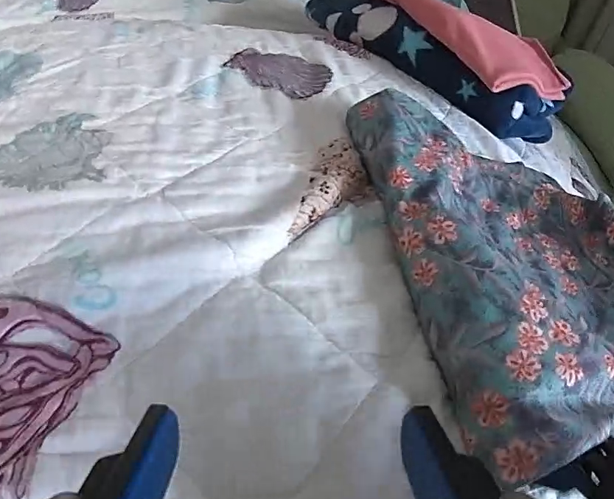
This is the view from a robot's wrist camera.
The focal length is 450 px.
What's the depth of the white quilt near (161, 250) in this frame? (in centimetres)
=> About 23.0 centimetres
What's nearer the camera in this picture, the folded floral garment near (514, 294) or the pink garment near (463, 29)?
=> The folded floral garment
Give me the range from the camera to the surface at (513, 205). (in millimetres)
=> About 347 millimetres
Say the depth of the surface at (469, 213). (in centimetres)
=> About 31.0 centimetres
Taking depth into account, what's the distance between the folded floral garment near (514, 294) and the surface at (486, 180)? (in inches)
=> About 6.1 inches
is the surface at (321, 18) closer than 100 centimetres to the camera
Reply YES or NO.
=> YES
